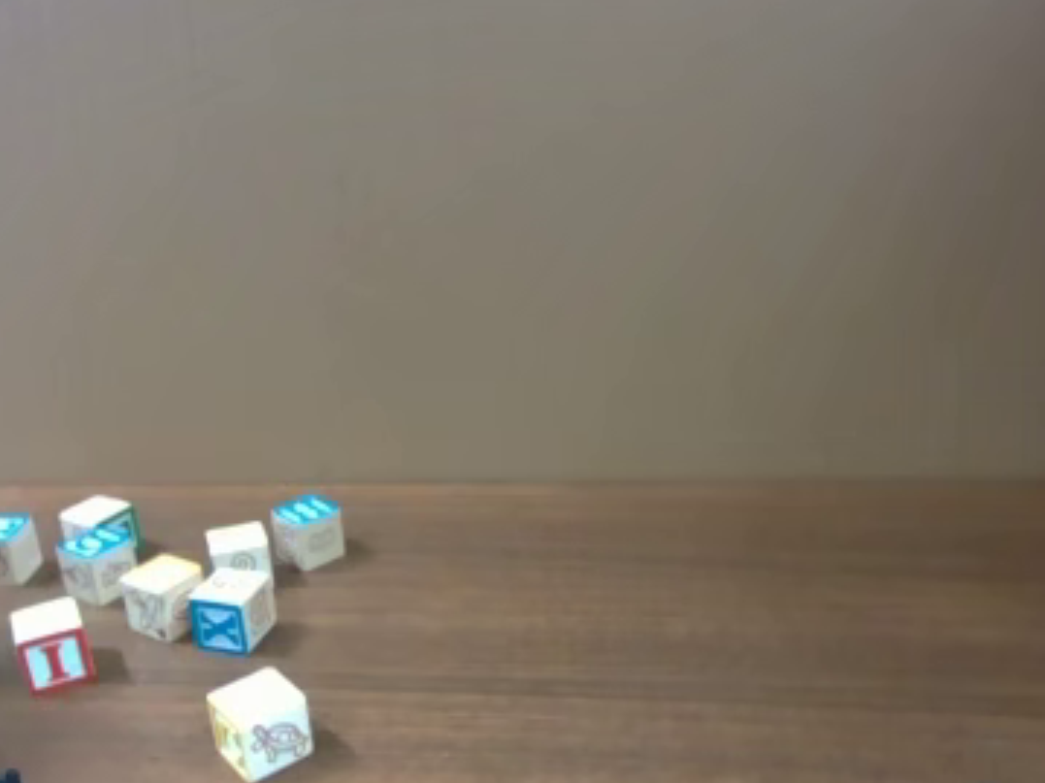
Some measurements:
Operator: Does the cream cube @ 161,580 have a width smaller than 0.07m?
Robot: Yep
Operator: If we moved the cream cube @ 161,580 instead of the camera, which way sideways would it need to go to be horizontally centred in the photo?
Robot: Right
